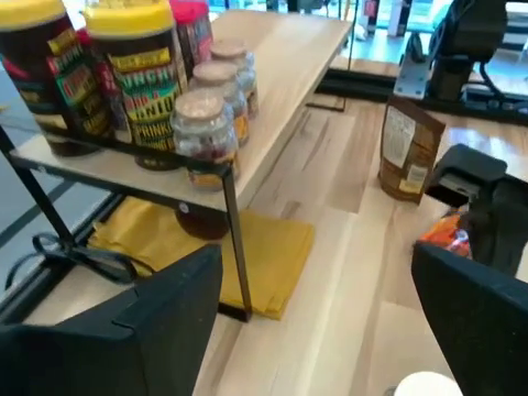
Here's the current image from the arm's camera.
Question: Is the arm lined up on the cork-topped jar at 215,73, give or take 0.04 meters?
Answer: No

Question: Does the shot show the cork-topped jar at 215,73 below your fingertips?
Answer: No

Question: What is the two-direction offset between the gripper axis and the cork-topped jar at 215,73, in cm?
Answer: 5.6 centimeters to the left / 5.5 centimeters up

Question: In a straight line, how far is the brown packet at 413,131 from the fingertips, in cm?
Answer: 32.0 centimeters

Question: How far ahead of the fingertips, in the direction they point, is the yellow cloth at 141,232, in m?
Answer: 0.264 meters

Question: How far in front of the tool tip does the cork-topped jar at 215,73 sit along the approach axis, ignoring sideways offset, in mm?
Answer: 172 millimeters

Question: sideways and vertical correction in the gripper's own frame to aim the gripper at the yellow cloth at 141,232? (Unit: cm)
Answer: 16.4 centimeters to the left / 11.3 centimeters down

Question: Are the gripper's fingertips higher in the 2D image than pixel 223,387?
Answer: Yes

